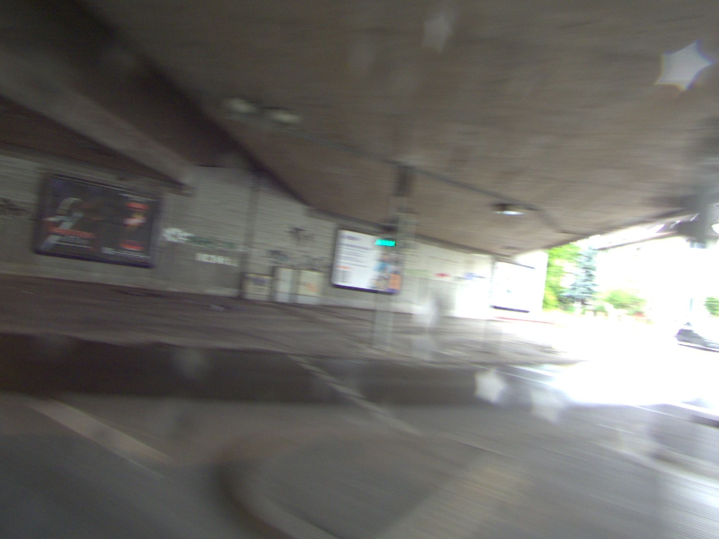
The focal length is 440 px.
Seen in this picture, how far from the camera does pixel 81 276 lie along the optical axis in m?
16.0

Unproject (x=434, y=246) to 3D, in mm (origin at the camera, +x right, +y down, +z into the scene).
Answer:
(4019, -1172, 23843)

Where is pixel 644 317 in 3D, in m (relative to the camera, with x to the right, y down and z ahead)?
(33.55, 5.52, 52.56)

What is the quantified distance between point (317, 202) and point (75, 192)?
28.9 ft

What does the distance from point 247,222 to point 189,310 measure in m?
7.61

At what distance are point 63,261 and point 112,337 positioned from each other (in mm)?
10305

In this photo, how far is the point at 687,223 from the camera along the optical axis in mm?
4557

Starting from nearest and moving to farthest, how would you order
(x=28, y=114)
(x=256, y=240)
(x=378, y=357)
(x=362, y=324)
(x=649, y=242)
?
1. (x=378, y=357)
2. (x=28, y=114)
3. (x=362, y=324)
4. (x=256, y=240)
5. (x=649, y=242)

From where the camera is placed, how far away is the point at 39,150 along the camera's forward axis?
14.9 meters

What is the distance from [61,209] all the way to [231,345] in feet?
37.8

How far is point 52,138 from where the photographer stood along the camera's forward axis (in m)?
12.7

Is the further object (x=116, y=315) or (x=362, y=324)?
(x=362, y=324)

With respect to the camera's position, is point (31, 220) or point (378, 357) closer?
point (378, 357)

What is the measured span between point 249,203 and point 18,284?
28.4 feet

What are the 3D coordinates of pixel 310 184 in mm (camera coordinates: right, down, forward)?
(-1630, -2731, 14877)

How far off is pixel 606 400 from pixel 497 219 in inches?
357

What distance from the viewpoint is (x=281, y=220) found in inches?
773

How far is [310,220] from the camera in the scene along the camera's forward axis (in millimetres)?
20302

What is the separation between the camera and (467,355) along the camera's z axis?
10.8 meters

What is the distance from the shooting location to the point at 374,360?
29.9 feet

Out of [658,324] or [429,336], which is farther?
[658,324]

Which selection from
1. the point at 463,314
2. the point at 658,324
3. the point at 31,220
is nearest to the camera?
the point at 31,220

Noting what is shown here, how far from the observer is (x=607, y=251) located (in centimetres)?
6472
